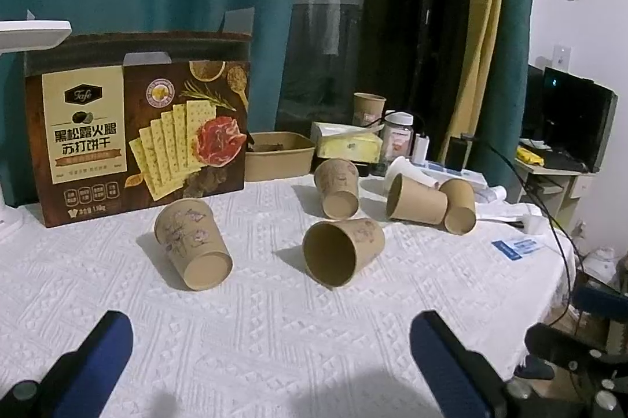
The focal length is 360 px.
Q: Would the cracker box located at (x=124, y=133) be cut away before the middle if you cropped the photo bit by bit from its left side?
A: yes
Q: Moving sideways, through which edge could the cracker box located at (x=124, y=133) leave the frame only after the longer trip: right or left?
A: right
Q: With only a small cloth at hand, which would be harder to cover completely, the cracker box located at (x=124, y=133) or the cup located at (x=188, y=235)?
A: the cracker box
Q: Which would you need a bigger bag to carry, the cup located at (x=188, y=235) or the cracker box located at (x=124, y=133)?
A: the cracker box
